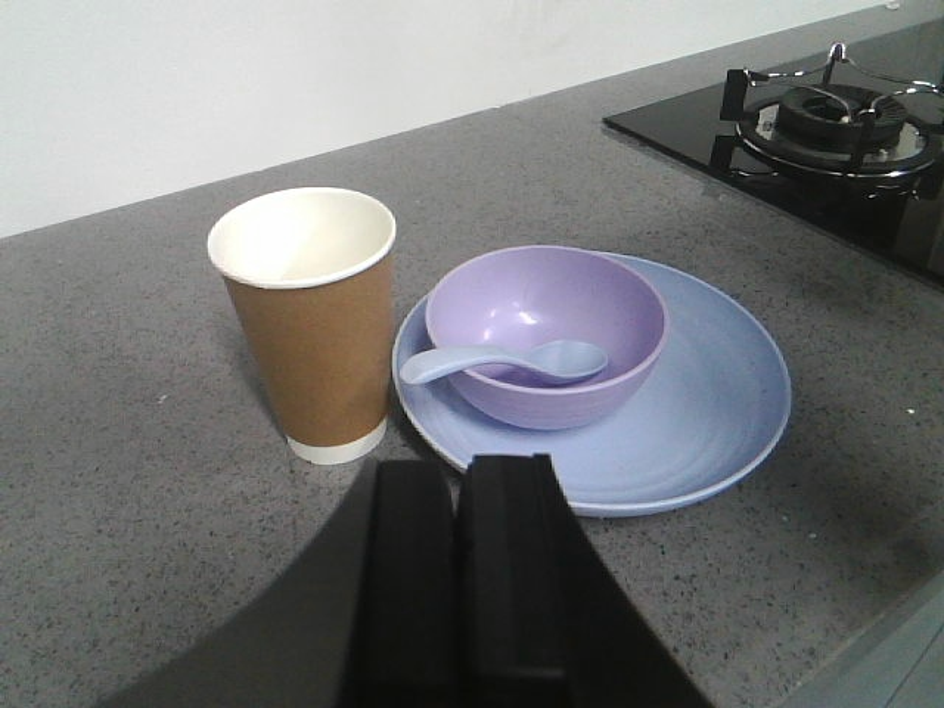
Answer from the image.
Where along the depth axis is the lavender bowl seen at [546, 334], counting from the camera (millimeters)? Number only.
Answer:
472
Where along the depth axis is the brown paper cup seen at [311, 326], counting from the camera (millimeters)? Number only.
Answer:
335
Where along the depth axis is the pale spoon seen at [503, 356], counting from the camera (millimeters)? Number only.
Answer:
389
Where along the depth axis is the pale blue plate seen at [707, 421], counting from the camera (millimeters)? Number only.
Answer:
416
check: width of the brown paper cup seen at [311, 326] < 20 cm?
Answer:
Yes
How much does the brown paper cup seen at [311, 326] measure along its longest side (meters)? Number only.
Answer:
0.15
